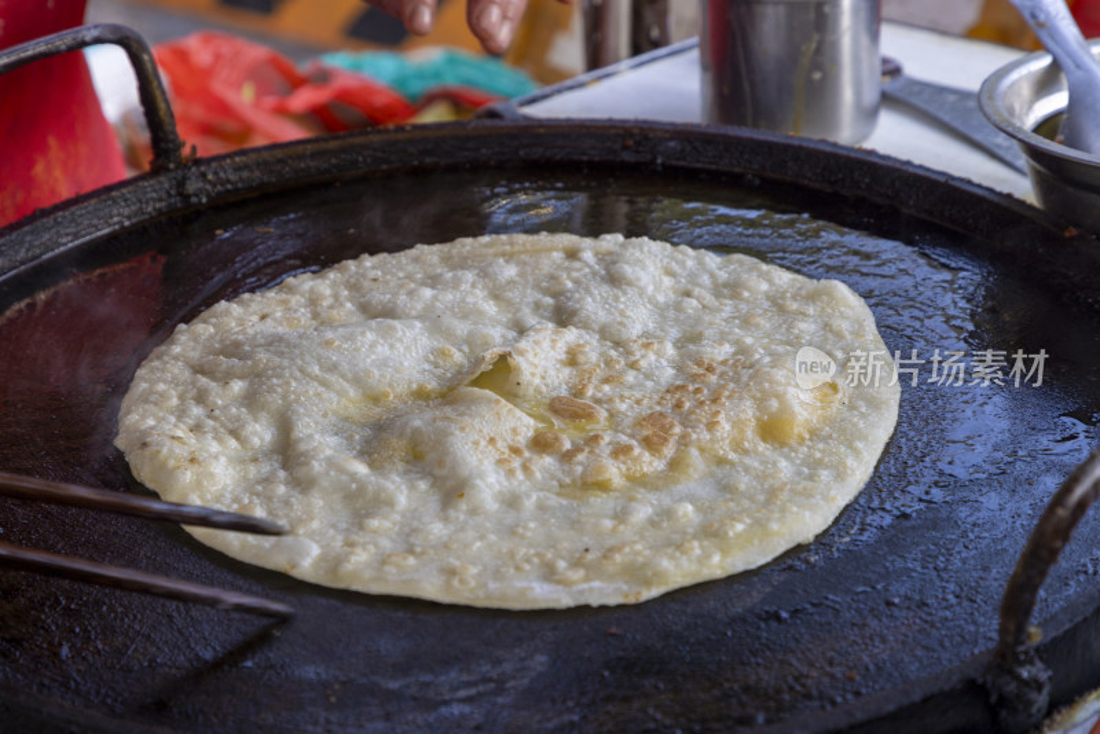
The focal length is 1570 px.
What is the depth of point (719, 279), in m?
0.63
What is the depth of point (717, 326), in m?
0.60
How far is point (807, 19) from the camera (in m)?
0.77
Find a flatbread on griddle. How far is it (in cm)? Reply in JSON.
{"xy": [519, 417], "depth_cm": 54.6}
